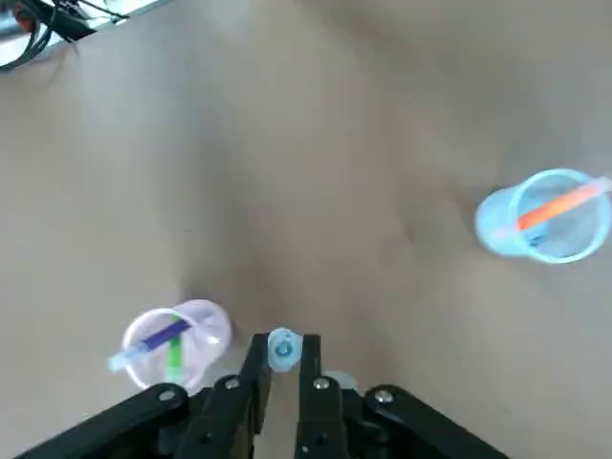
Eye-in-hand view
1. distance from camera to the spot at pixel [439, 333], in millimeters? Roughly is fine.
453
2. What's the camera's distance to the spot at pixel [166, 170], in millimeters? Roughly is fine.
489
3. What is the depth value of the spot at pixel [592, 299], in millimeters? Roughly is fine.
441
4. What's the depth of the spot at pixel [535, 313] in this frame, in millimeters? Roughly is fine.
445
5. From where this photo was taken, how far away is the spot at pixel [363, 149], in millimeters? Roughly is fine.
469
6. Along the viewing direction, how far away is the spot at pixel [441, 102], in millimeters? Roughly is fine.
463
